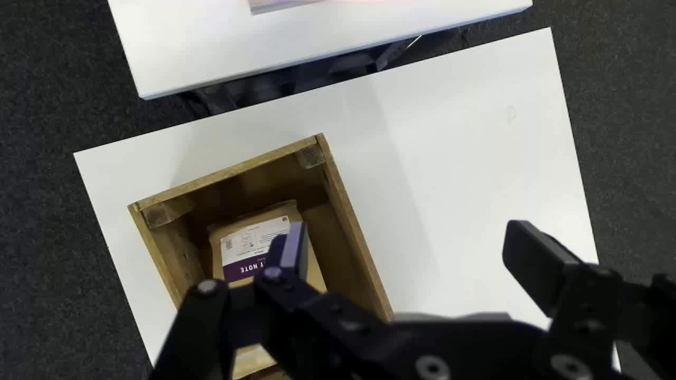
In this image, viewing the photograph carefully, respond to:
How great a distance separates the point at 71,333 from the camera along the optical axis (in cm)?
123.3

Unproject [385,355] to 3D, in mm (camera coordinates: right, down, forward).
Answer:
(11, 34, 74)

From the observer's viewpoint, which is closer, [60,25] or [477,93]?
[477,93]

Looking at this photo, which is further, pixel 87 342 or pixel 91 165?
pixel 87 342

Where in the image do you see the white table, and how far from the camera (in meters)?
(449, 169), 0.582 meters

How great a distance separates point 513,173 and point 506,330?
1.910 feet

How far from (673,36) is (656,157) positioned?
500mm

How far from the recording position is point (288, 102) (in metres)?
0.532

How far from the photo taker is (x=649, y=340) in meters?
0.109

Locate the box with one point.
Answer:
(227, 171)

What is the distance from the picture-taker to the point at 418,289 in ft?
1.923

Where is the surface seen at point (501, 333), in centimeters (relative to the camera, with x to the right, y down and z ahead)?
(4.0, 3.4, 8.5)

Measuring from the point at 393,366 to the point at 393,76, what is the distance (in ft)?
1.753

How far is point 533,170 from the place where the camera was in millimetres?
609

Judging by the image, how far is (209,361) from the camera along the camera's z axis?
0.259 feet

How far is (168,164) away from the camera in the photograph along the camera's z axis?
510 millimetres

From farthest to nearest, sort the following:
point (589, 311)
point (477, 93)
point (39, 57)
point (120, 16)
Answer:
point (39, 57)
point (477, 93)
point (120, 16)
point (589, 311)

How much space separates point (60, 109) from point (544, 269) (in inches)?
57.93

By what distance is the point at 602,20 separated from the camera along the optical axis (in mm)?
1433
